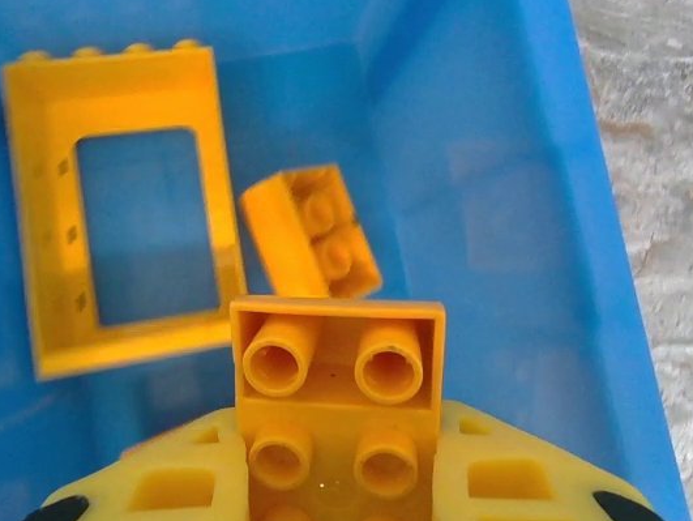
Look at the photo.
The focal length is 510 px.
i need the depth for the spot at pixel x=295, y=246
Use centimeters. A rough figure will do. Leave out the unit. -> 16
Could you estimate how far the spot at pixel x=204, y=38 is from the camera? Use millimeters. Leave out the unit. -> 173
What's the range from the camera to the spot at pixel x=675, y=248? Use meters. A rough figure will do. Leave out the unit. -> 0.23
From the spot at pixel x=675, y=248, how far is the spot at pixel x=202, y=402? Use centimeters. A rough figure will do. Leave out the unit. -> 21
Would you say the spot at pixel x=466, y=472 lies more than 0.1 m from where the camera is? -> No.
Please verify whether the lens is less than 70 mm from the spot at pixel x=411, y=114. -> No.
